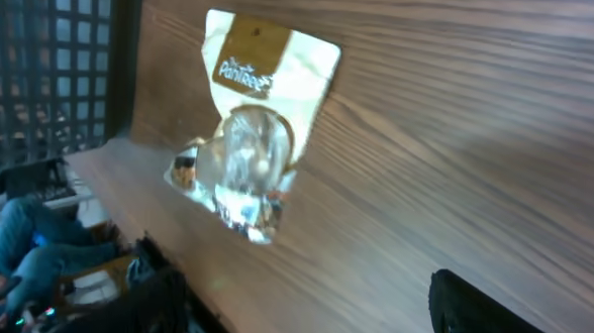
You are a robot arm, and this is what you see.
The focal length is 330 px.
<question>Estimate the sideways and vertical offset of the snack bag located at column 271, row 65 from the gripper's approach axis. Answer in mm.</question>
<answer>38 mm left; 33 mm up.</answer>
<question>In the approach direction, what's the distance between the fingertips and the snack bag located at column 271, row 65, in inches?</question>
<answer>9 in.</answer>
